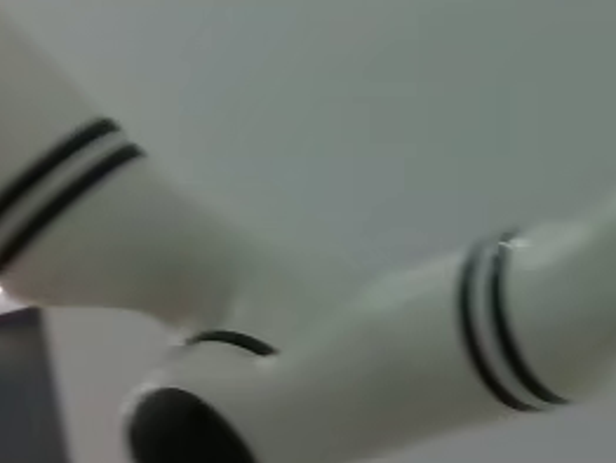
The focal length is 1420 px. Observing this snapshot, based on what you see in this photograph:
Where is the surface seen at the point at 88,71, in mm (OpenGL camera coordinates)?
(-133, 98, -892)

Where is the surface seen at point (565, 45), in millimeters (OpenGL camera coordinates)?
(156, 113, -852)

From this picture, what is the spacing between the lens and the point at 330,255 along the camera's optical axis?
0.860 m

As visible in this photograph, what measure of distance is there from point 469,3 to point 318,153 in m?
0.131

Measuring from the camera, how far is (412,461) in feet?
2.769

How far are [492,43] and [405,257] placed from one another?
0.141 m

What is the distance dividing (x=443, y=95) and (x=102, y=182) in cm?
36.3

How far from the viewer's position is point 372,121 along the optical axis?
0.864 meters

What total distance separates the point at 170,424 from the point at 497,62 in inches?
16.41

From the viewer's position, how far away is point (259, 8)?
88.1cm

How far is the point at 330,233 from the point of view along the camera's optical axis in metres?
0.861

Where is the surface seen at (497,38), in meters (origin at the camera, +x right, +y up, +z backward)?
(0.114, 0.118, -0.858)

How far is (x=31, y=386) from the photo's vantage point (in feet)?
12.885

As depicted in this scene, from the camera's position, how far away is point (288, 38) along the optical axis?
2.875 ft

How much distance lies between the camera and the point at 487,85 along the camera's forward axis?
2.809 ft

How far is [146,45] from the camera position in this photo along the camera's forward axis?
0.888m

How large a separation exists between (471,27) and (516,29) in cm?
2.8
